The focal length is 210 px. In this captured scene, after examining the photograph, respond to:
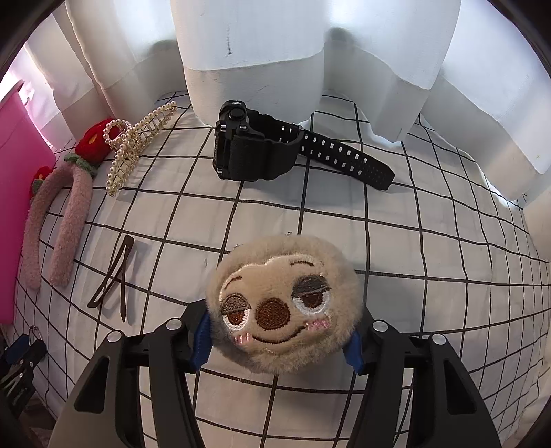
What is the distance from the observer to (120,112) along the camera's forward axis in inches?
6.67

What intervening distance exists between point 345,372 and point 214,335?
7.9 cm

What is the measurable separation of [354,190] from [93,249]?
0.726 feet

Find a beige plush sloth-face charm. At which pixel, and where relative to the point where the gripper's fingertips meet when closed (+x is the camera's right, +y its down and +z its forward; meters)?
(283, 303), offset (0.002, -0.009, -0.050)

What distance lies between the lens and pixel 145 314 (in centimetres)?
11.6

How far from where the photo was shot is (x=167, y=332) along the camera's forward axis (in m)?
0.070

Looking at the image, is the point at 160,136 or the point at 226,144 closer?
the point at 226,144

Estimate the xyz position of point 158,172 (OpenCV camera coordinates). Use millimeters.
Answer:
(-103, -54, 162)

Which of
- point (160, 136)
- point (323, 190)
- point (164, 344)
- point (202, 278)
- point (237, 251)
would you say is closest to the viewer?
point (164, 344)

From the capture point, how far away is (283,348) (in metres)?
0.074

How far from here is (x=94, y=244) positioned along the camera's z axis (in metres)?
0.135

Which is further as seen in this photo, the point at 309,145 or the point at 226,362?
the point at 309,145

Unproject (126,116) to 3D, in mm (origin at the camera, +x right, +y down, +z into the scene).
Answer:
(-177, -138, 178)

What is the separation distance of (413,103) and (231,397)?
0.812 feet

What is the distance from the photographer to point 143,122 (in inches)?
5.91

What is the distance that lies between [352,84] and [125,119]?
0.862ft

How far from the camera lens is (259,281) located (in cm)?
8.5

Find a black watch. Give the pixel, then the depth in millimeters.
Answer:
(261, 148), 112 millimeters

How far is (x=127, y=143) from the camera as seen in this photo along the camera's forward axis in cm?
14.4
